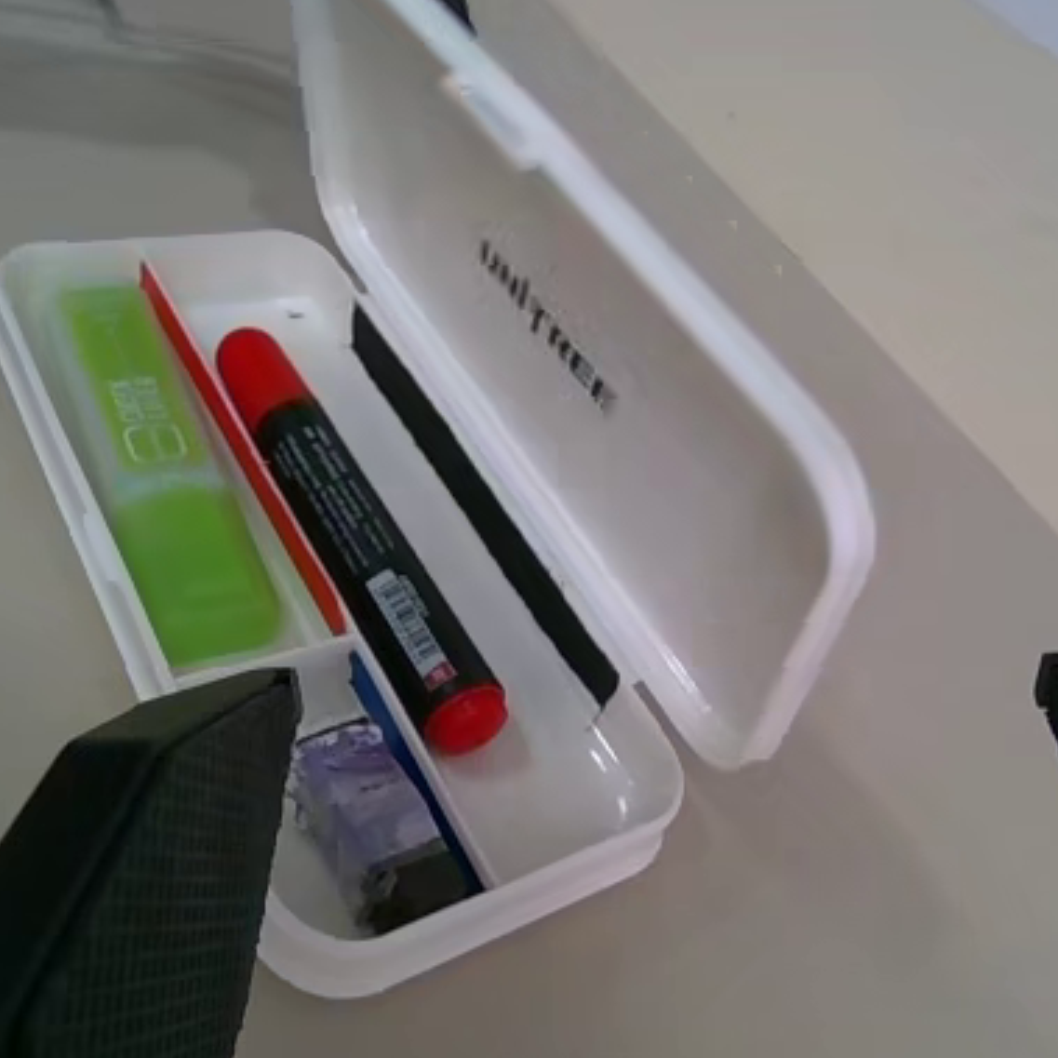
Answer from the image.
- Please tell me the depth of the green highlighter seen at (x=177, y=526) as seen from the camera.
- Approx. 24.1 centimetres.
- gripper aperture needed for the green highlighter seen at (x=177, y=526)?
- Approx. 2.7 centimetres.
